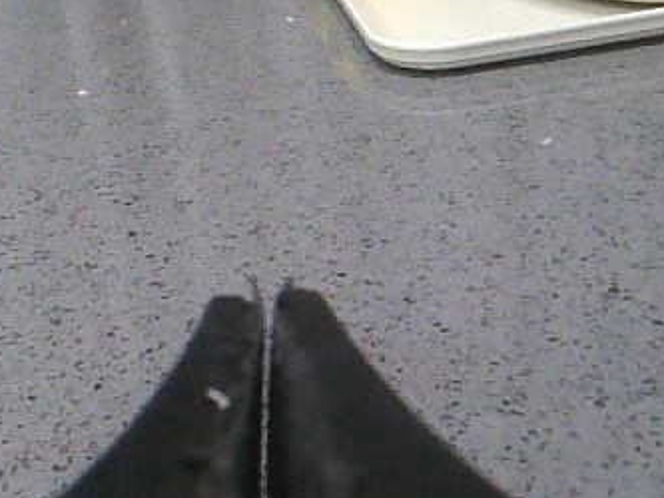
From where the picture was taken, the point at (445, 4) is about 19.4 inches away.
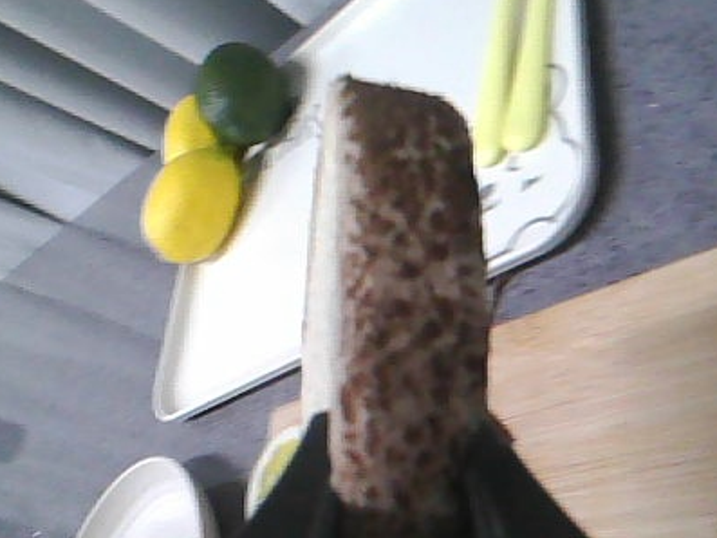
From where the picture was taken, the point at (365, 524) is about 3.5 inches away.
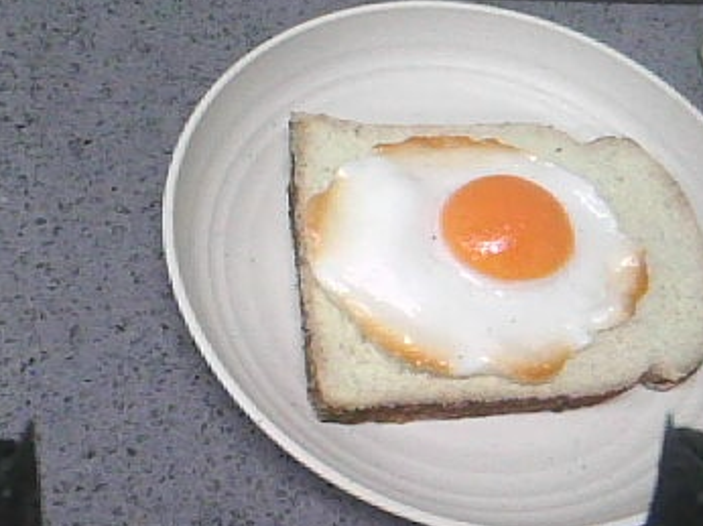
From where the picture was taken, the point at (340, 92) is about 14.1 inches away.
